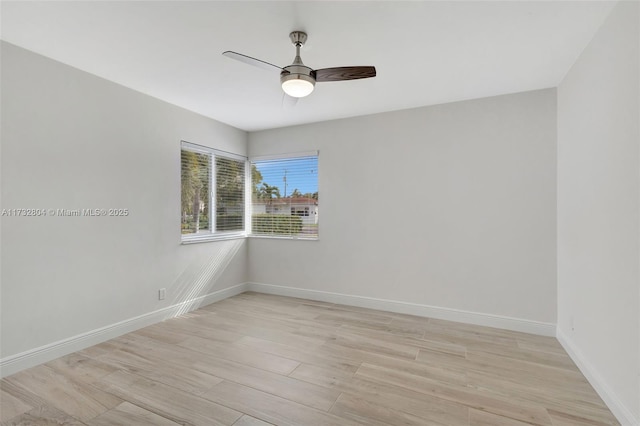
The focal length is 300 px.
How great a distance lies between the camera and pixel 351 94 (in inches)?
129

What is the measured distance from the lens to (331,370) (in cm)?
244

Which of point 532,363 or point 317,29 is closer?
point 317,29

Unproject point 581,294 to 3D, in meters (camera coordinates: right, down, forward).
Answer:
(2.12, 0.66, 2.44)

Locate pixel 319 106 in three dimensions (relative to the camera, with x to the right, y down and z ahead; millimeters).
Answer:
(-6, -1292, 3658)

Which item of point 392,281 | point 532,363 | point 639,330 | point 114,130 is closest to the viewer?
point 639,330

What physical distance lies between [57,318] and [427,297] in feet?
12.3

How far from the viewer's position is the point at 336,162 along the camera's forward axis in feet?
13.8

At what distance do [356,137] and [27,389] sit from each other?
3.94 metres

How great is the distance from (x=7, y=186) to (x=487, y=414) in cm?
379

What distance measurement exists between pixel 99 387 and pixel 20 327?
2.87 feet

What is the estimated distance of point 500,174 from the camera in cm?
332

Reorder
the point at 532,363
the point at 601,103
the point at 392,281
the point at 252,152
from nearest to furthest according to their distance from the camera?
the point at 601,103, the point at 532,363, the point at 392,281, the point at 252,152

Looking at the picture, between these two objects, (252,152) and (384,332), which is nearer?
(384,332)

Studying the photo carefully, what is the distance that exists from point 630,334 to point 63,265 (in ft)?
13.6

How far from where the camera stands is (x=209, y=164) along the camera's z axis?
4.28 meters

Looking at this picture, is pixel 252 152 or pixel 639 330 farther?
pixel 252 152

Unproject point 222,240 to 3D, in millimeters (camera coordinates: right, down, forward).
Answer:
(-1418, 400, 4387)

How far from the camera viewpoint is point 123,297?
3123mm

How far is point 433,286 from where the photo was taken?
11.9 ft

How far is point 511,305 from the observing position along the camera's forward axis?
3.27 metres

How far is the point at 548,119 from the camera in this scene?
3109mm

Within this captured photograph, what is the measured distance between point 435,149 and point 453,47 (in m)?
1.41
